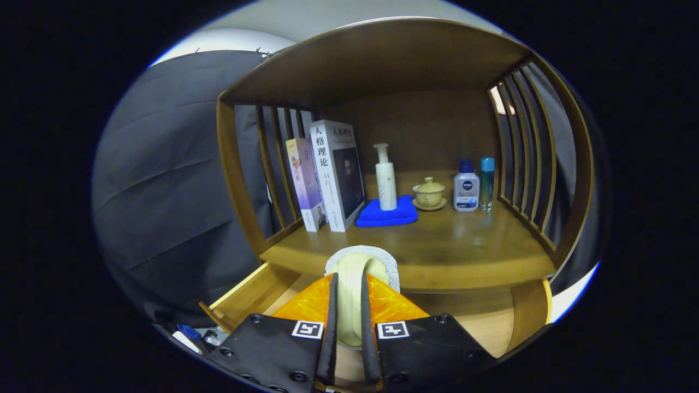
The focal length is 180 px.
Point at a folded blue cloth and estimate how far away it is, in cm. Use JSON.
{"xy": [388, 213], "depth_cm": 38.5}
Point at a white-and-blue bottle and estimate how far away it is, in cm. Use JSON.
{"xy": [466, 186], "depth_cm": 34.5}
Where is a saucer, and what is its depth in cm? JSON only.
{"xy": [430, 208], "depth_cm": 39.9}
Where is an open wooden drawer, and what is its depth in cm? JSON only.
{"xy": [248, 297], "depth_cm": 25.2}
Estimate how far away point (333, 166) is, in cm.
35.0
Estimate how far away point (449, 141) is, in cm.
40.5
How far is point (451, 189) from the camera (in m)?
0.449
